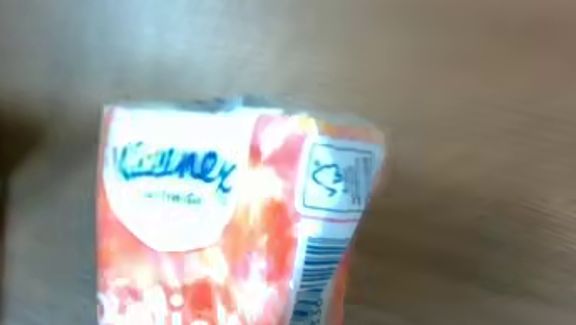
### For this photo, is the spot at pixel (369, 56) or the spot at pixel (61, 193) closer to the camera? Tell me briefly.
That's the spot at pixel (369, 56).

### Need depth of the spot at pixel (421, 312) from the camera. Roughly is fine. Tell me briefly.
Roughly 15 centimeters from the viewpoint.

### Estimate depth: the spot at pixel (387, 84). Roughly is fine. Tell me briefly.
Approximately 16 centimeters.

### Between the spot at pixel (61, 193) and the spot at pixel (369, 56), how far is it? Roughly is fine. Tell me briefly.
~12 centimeters

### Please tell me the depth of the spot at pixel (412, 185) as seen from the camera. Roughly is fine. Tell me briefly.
Roughly 16 centimeters from the viewpoint.

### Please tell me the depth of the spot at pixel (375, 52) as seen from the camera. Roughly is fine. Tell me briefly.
16 centimeters or so.

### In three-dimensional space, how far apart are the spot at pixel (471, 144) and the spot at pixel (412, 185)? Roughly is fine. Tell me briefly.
~2 centimeters

